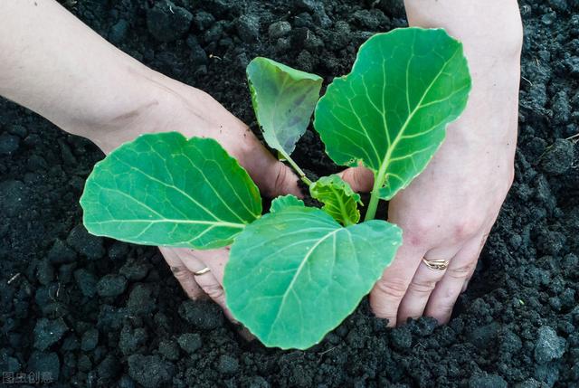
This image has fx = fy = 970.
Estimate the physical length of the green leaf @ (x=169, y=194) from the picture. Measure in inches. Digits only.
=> 5
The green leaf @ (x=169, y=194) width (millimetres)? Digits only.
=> 74
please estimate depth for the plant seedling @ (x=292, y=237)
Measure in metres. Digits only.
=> 0.61
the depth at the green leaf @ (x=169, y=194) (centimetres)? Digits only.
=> 64
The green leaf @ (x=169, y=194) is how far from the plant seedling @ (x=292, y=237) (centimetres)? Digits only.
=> 9
